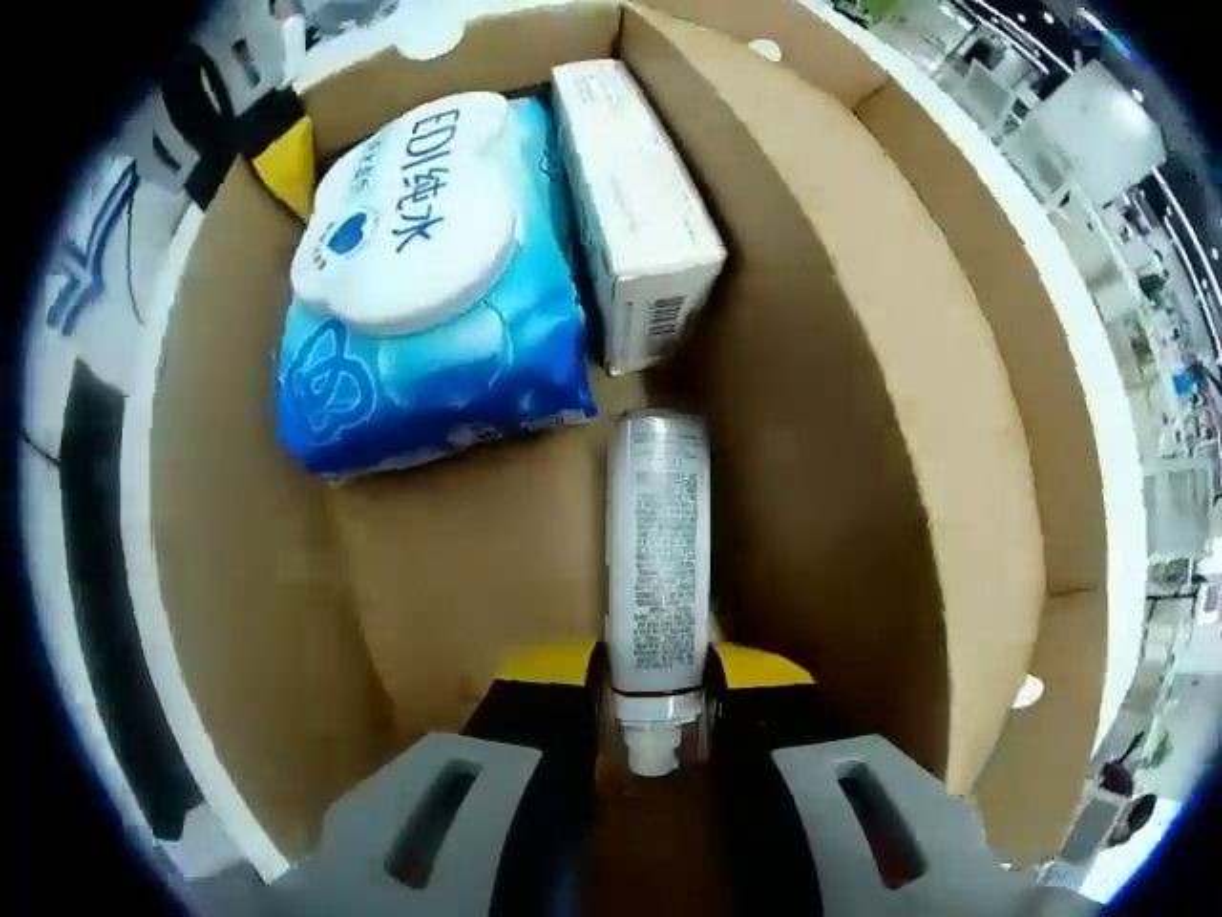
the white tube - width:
1.0 in.
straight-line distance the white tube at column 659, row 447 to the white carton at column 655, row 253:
1.9 in.
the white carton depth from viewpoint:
3.2 in.
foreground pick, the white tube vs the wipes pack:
The wipes pack.
